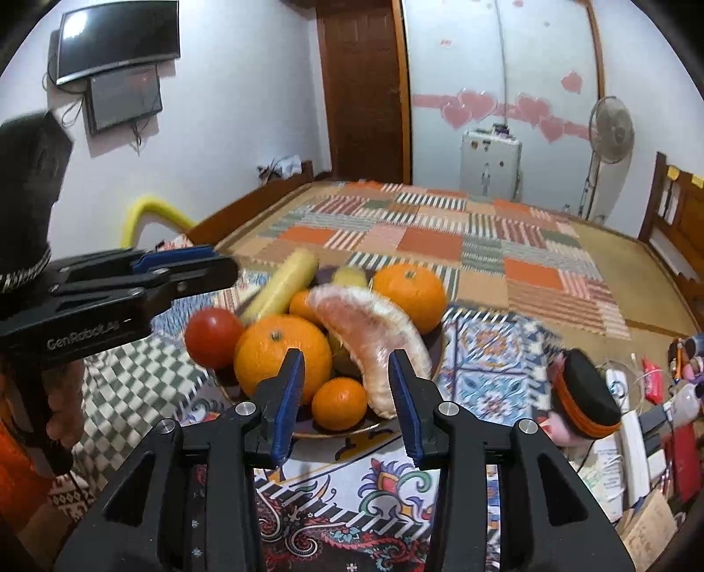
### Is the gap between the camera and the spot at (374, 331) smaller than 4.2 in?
No.

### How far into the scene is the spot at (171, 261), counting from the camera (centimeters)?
14.8

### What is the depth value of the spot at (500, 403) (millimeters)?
173

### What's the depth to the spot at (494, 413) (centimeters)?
16.8

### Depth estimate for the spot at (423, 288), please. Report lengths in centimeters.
19.5

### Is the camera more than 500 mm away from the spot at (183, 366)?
No.

